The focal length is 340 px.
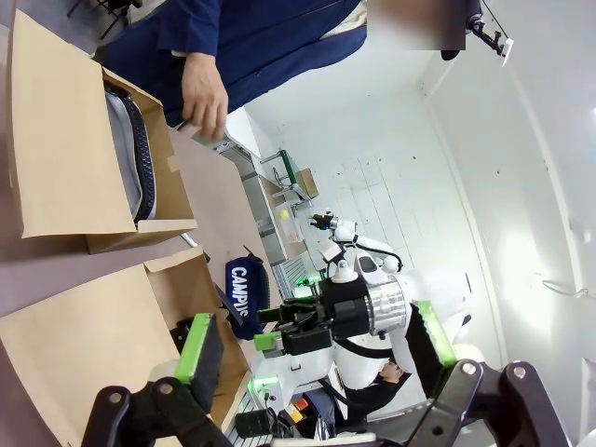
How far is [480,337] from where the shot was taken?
3.022 meters

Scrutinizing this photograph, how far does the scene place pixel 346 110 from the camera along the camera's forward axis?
3.376 metres

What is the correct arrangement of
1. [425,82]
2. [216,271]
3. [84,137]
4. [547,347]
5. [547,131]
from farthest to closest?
[425,82]
[547,347]
[547,131]
[216,271]
[84,137]

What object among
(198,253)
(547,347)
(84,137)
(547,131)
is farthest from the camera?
(547,347)

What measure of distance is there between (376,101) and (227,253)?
3003 mm

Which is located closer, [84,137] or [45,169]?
[45,169]

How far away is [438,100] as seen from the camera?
9.838 ft

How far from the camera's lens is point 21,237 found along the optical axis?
195mm

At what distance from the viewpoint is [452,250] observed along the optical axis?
312.9cm

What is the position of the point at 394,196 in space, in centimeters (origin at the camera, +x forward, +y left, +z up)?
(326.1, -96.0, 32.2)

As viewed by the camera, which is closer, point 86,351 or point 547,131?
point 86,351

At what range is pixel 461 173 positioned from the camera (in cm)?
305.8

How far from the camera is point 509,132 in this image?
2071 millimetres

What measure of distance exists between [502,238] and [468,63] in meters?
1.523

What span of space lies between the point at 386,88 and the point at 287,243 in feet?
6.904

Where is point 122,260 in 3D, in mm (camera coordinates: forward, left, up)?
(446, 255, -46)

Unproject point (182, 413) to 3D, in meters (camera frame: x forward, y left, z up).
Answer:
(0.081, 0.032, -0.052)

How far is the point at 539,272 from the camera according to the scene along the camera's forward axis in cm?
212.6

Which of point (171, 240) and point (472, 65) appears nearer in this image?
point (171, 240)

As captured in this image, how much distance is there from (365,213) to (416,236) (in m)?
0.560

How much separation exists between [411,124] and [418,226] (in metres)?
1.067

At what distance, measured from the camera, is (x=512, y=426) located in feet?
0.243

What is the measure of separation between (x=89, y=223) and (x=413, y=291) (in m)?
0.434
